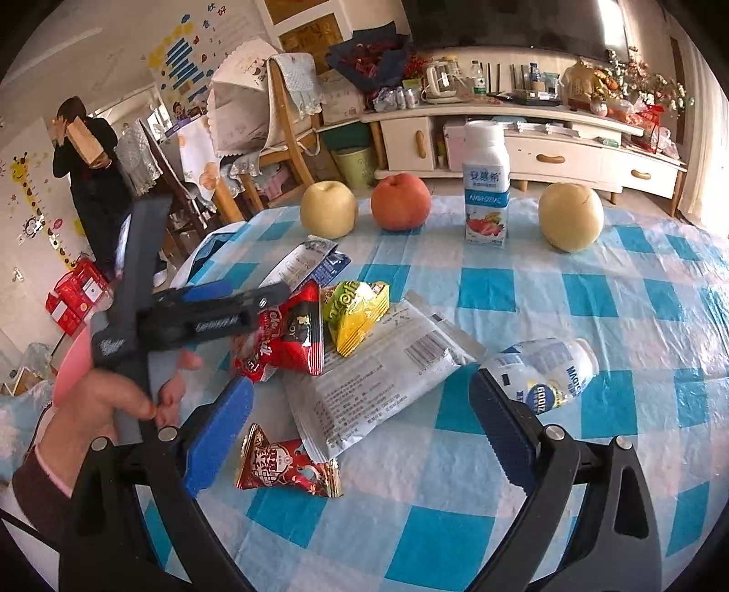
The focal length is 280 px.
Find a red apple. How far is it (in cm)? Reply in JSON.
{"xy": [401, 203], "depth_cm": 31.5}
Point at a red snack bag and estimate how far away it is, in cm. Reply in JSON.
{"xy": [287, 337], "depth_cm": 20.8}
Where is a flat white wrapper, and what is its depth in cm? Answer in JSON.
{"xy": [374, 378], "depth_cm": 18.7}
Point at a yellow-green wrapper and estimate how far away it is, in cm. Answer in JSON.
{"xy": [356, 314], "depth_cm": 22.0}
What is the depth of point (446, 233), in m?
0.325
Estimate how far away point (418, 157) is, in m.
1.242
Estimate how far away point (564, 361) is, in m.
0.149
